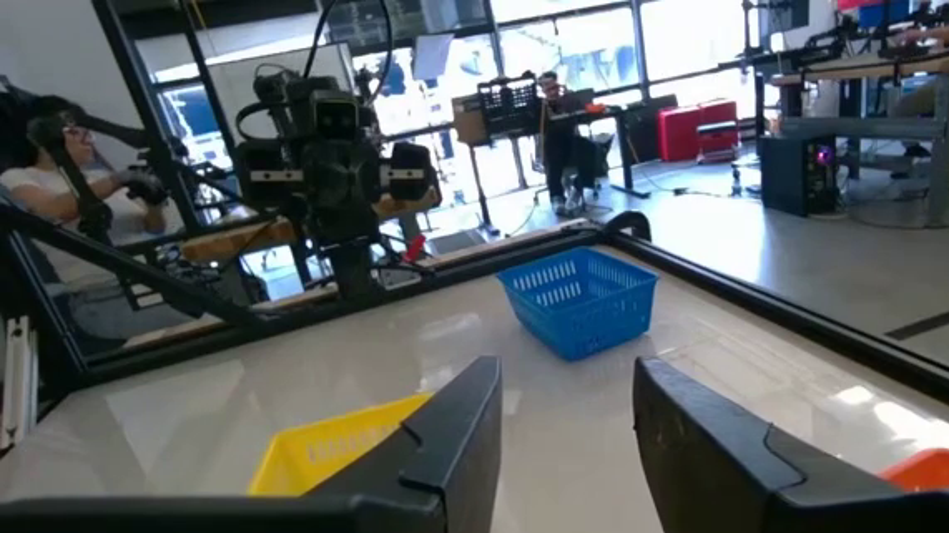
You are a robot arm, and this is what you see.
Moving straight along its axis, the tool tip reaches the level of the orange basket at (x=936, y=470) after 3.8 in.
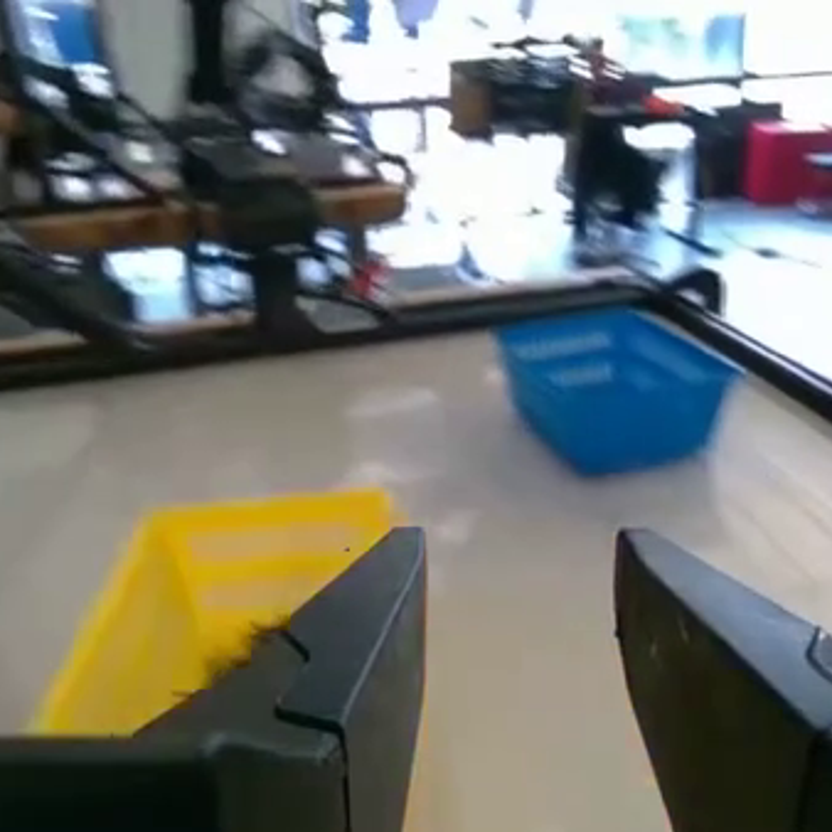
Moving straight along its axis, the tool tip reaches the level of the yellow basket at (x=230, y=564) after 9.1 in.
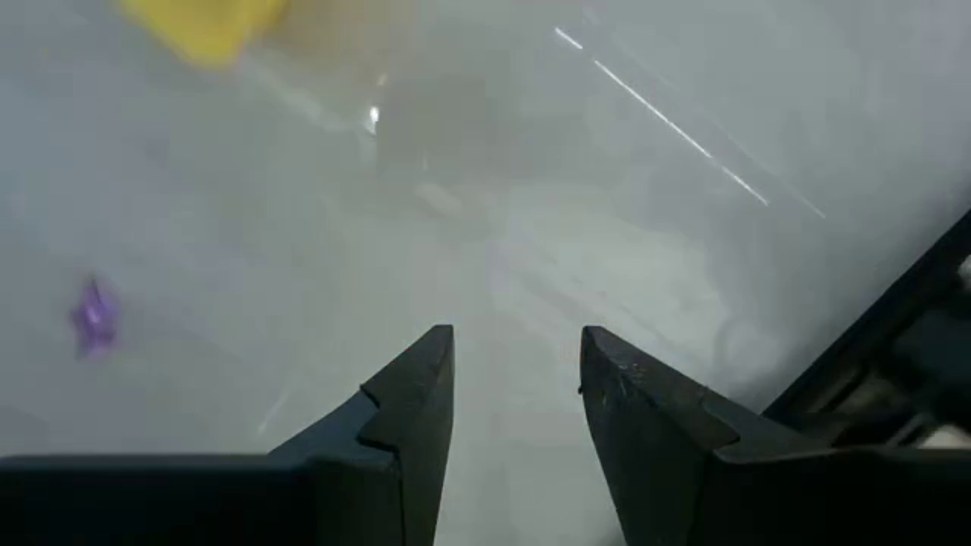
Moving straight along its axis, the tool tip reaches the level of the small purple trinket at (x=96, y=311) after 5.2 in.
